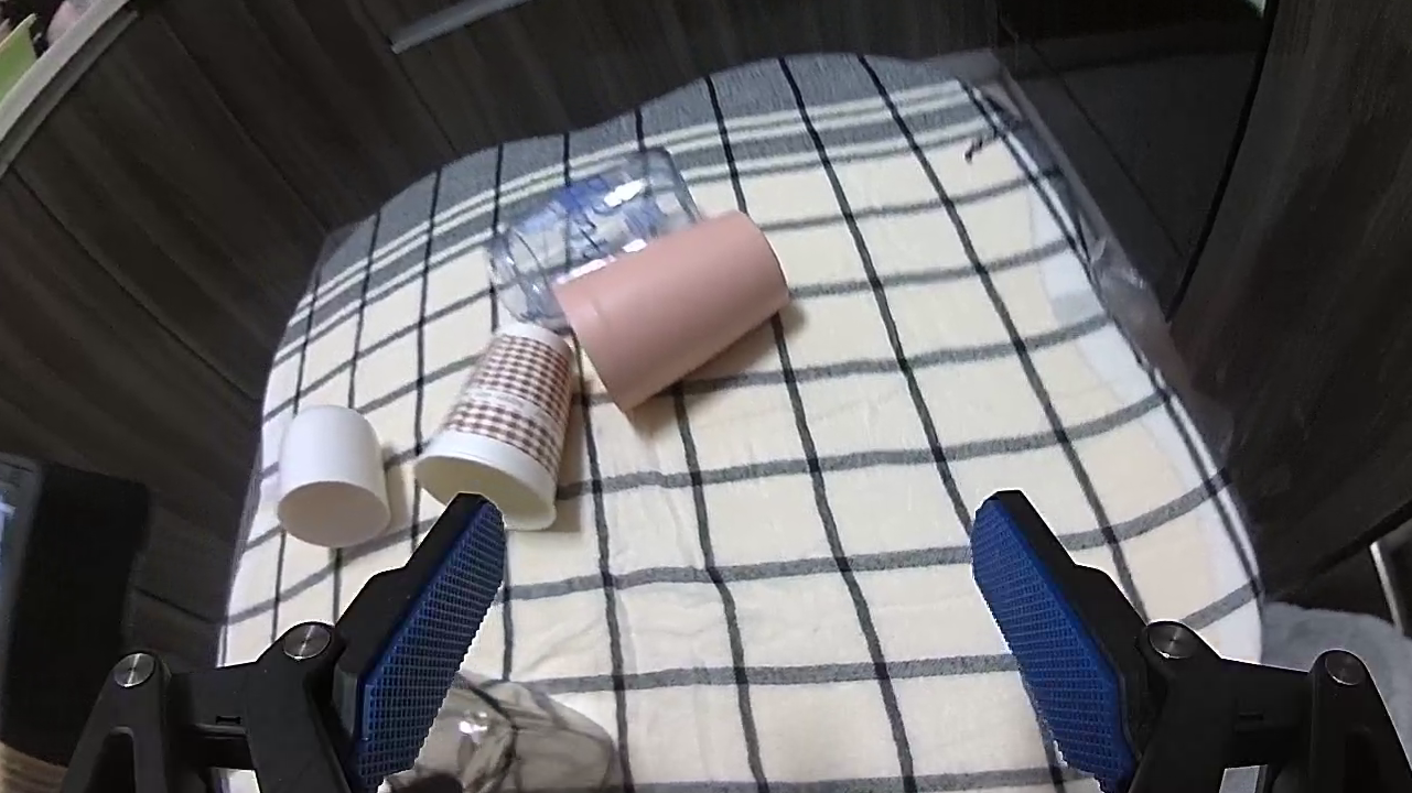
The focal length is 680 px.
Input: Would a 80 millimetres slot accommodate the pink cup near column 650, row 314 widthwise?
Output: Yes
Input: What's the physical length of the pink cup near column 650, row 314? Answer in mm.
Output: Somewhere around 106 millimetres.
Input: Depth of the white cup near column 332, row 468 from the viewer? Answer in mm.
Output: Somewhere near 314 millimetres.
